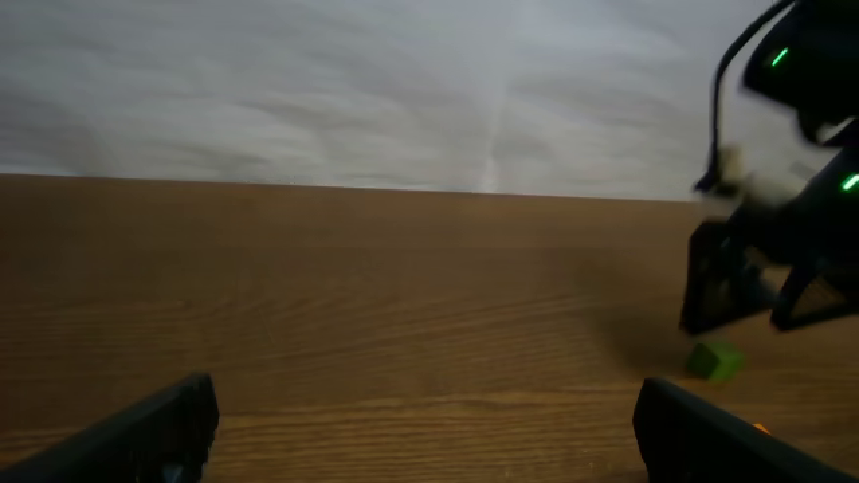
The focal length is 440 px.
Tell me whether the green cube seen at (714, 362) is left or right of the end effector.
right
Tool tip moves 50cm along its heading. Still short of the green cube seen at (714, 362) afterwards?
No.
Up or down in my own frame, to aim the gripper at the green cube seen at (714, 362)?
Down.
